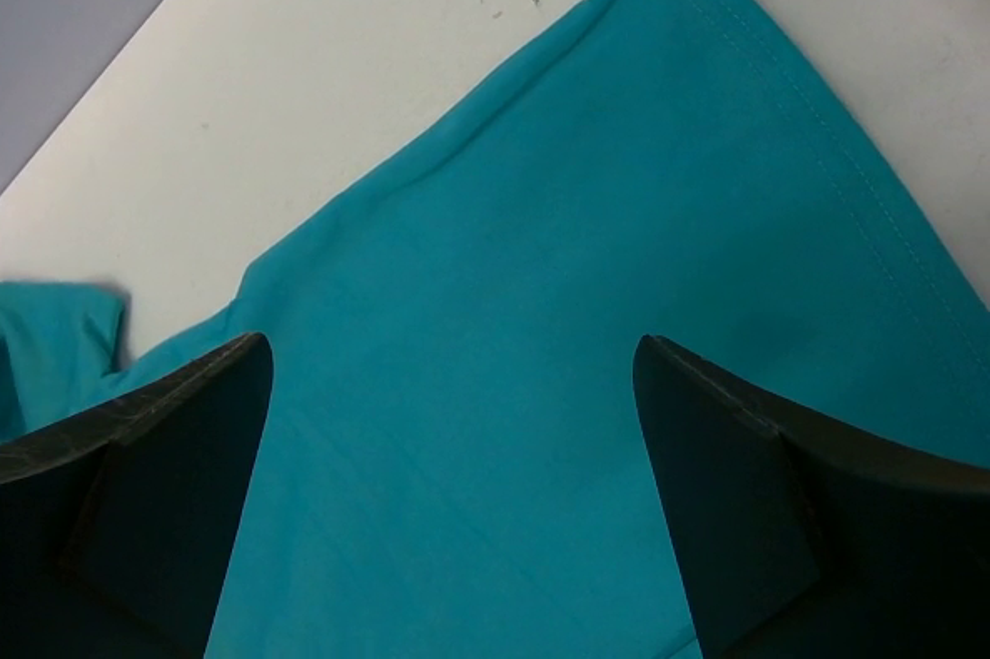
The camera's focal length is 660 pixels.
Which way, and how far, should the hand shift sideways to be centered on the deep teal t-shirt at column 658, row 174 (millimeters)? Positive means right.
79
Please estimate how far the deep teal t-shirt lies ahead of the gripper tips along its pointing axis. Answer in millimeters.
97
